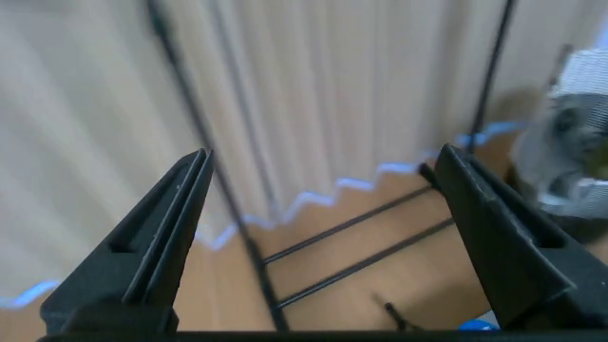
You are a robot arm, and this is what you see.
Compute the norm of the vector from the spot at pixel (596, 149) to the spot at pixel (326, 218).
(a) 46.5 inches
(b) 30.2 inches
b
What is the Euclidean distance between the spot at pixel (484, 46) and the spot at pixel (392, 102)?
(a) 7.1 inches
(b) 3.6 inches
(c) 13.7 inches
c
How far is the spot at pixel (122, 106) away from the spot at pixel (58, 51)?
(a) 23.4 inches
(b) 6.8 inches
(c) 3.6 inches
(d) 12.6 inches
b
